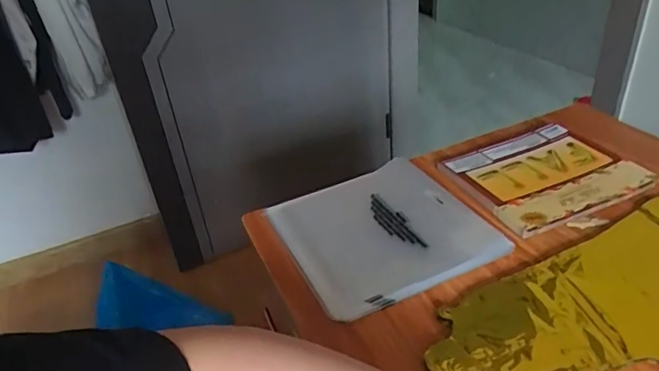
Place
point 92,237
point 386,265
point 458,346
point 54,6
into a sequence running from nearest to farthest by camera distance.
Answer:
point 458,346, point 386,265, point 54,6, point 92,237

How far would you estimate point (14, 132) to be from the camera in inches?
51.03

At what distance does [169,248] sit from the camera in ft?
5.71

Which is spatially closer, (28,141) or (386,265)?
(386,265)

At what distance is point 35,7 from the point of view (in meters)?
1.21

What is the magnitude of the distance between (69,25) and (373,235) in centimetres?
109.0

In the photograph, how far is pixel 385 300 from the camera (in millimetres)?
480

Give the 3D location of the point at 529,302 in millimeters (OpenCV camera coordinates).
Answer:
(185, 109, 471)

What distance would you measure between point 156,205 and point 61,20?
2.160 feet

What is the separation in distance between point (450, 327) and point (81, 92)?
1262 mm

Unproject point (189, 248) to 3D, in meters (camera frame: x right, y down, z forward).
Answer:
(-0.483, 0.218, 1.726)

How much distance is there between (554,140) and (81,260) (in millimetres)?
1579

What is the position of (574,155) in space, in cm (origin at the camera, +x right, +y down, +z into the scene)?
(31.0, -3.8, 64.5)

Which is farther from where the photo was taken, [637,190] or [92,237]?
[92,237]

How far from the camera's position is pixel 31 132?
129.3 centimetres

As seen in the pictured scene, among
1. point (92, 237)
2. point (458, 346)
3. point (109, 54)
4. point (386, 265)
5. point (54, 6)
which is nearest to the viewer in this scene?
point (458, 346)

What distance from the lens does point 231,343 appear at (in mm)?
345

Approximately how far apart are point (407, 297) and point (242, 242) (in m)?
1.27

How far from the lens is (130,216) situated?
1.70 m

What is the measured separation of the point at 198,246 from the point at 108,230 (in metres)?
0.30

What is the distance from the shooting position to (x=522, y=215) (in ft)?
1.82

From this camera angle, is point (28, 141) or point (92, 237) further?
point (92, 237)

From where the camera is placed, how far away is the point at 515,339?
0.45 m
